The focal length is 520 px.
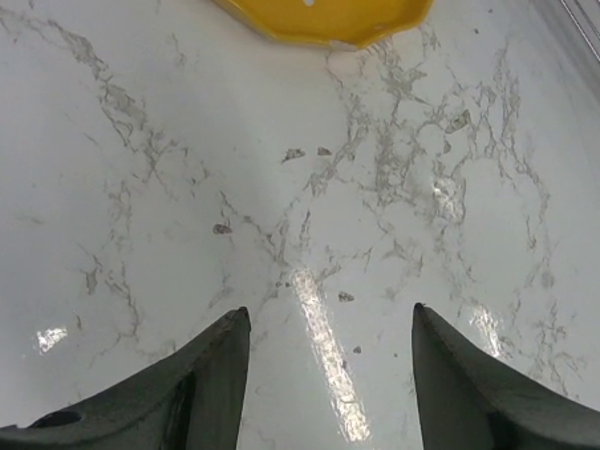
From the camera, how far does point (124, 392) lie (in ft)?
0.286

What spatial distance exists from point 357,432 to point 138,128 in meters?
0.217

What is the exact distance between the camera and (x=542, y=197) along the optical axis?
379mm

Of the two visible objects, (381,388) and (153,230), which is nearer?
(153,230)

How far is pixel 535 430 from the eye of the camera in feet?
0.202

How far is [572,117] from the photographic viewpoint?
1.305ft

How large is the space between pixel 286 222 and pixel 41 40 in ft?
0.514

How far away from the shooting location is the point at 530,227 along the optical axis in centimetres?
37.3

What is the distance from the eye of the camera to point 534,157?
14.97 inches

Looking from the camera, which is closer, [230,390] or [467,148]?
[230,390]

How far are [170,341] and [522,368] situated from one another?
0.244 metres

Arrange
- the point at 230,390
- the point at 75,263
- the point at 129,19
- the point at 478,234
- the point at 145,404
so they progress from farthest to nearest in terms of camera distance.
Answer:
the point at 478,234, the point at 129,19, the point at 75,263, the point at 230,390, the point at 145,404

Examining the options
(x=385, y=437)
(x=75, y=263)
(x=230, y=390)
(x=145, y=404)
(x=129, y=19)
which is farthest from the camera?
(x=385, y=437)

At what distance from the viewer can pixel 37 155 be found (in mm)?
269

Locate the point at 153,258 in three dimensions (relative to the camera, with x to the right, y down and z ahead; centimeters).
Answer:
(-7.8, 1.8, 28.2)

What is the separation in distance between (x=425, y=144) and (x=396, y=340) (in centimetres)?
13.2

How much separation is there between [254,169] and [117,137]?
0.075 metres

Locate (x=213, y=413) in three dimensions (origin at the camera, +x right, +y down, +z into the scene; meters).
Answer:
(-0.017, 0.038, 0.103)

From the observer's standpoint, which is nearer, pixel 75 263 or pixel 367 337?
pixel 75 263

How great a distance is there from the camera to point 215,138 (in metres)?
0.300

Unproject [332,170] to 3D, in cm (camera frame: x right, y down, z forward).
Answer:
(2.0, -3.3, 32.3)

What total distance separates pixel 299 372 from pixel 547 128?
262 millimetres

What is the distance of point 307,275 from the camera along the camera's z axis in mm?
310
